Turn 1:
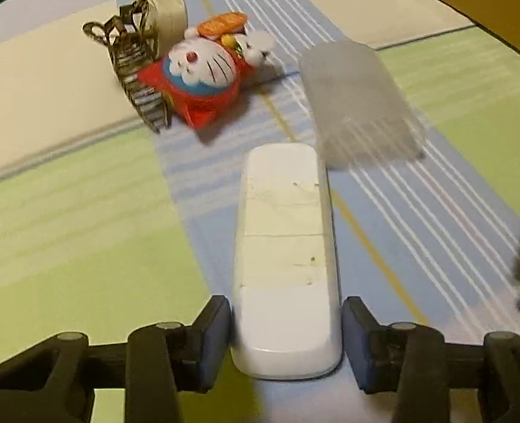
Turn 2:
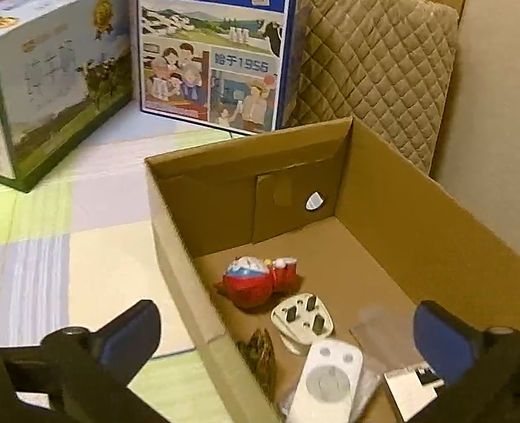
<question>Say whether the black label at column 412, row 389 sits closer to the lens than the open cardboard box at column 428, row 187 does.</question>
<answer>yep</answer>
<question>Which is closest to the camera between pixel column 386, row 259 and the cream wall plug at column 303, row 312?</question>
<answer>the cream wall plug at column 303, row 312</answer>
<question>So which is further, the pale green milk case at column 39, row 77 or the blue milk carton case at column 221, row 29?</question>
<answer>the blue milk carton case</answer>
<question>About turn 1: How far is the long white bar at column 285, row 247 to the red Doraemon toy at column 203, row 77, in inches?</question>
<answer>4.1 in</answer>
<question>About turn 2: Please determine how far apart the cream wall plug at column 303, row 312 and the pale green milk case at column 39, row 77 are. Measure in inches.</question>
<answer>15.6 in</answer>
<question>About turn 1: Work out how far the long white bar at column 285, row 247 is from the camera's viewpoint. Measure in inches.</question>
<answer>6.7 in</answer>
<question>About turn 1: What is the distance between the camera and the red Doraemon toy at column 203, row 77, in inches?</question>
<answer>8.8 in</answer>
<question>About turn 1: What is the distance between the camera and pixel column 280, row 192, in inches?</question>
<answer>7.5 in</answer>
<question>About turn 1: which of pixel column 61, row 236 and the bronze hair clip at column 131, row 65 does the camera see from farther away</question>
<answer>the bronze hair clip at column 131, row 65</answer>
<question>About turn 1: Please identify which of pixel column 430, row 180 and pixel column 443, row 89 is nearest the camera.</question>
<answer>pixel column 430, row 180</answer>
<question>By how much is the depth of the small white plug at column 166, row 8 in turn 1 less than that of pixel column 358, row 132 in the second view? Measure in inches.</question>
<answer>7.2 in</answer>
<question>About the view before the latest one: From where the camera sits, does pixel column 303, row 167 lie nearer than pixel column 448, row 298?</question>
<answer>nope</answer>
